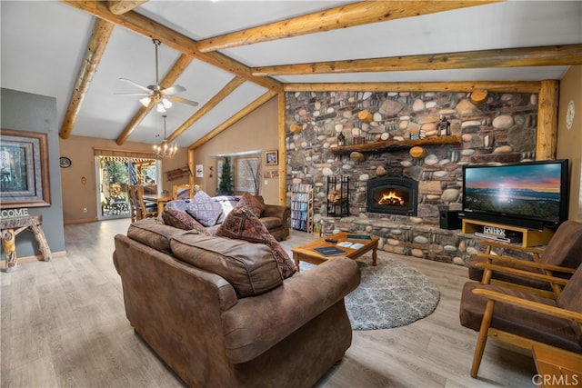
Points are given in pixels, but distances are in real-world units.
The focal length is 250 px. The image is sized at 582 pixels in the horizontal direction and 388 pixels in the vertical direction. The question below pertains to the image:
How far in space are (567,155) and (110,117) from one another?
8.44m

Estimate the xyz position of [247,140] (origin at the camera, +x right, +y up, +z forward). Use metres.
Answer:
(-1.24, 1.54, 7.34)

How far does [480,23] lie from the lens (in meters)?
2.41

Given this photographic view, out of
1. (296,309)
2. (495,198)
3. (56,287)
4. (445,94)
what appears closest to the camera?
(296,309)

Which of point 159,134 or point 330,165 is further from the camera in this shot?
point 159,134

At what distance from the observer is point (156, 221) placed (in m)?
2.15

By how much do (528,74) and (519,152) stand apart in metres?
1.05

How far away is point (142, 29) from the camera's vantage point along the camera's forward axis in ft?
11.4

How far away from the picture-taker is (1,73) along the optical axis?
3.95 m

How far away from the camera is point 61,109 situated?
5465mm

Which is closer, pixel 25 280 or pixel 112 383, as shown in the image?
pixel 112 383

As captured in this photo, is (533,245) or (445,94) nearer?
(533,245)

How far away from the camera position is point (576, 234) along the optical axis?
194cm

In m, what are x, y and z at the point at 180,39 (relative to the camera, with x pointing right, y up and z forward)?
(-1.68, 2.35, 3.88)

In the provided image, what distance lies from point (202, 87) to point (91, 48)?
214 centimetres

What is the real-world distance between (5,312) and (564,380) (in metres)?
4.05

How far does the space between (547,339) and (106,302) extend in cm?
355

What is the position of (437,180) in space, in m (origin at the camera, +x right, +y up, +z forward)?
(2.46, 0.23, 4.27)

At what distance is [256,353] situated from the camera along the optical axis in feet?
3.53

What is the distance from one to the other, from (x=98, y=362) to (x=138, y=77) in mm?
4841

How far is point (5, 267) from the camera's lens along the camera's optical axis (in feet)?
11.5

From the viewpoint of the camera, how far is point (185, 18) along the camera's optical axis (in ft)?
11.1

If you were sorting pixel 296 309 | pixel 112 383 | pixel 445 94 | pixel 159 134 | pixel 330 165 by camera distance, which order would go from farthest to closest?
pixel 159 134 → pixel 330 165 → pixel 445 94 → pixel 112 383 → pixel 296 309
